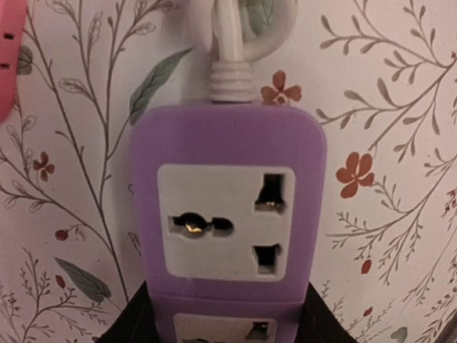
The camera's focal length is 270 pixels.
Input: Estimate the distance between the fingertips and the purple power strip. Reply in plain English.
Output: 48mm.
